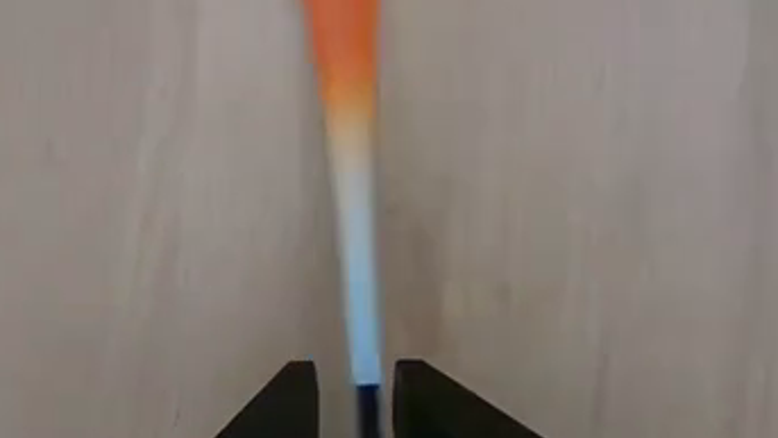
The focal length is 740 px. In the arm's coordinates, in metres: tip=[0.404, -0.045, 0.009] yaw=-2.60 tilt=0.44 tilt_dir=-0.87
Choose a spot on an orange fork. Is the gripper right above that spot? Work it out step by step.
Orange fork: pixel (348, 187)
Spot straight below the gripper: (350, 382)
Gap right in the picture ≈ 0.000 m
Gap up in the picture ≈ 0.033 m
Picture right, in the arm's axes = (cos(yaw), sin(yaw)) = (cos(-2.60), sin(-2.60)) = (-0.857, -0.516)
Picture up, in the arm's axes = (-sin(yaw), cos(yaw)) = (0.516, -0.857)
Move = gap right · picture right + gap up · picture up = 0.000 · (-0.857, -0.516) + 0.033 · (0.516, -0.857) = (0.017, -0.028) m
Goal = tip + move = (0.404, -0.045) + (0.017, -0.028) = (0.421, -0.073) m
Length of the move = √(0.017² + (-0.028)²) = 0.033 m
Lined up (within 0.02 m)? 0.033 ≥ 0.02, so no
